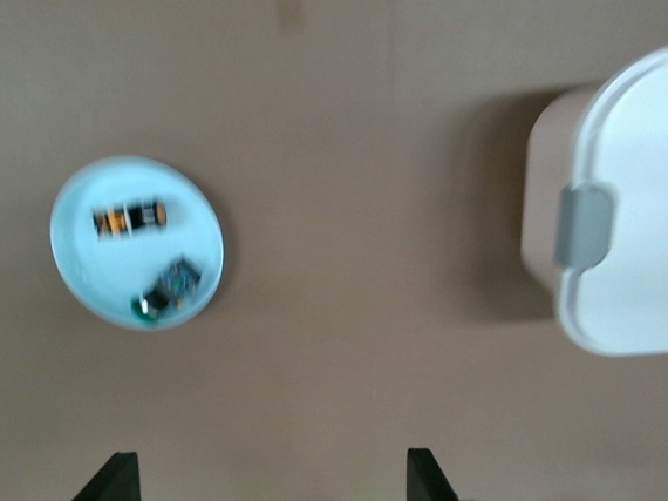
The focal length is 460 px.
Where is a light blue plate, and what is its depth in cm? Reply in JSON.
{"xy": [104, 270], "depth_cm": 51.2}
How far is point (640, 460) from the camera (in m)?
0.621
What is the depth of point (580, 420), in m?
0.597
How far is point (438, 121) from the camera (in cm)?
46.1
